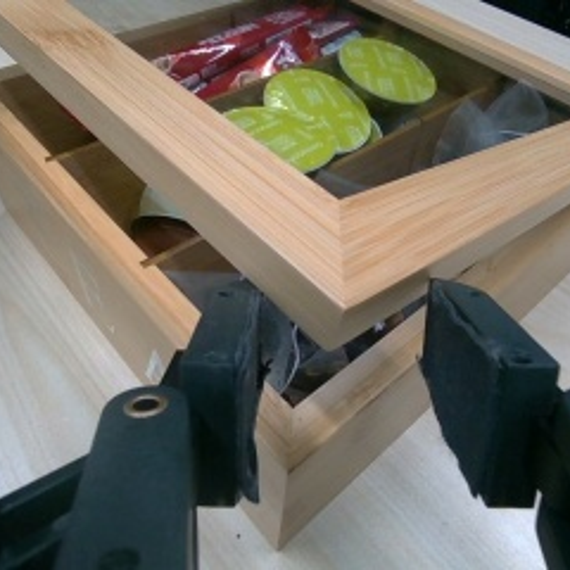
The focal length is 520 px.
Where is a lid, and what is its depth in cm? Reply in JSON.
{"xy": [381, 65], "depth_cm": 26.1}
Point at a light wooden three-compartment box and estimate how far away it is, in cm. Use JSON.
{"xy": [490, 219], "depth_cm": 12.1}
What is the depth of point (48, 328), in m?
0.234
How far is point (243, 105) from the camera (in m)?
0.238
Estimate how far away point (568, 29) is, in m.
1.828
